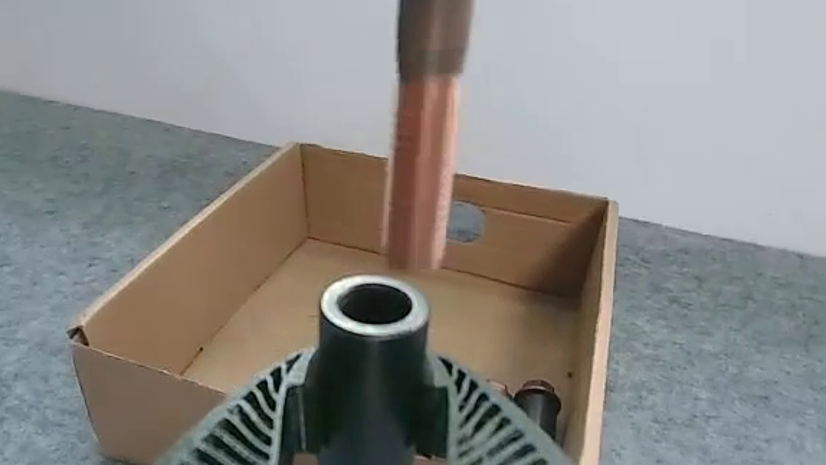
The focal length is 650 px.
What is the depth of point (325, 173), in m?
0.376
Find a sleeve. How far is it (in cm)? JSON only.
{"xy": [370, 434], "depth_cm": 11.3}
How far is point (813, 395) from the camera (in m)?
0.316
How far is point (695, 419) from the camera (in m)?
0.294
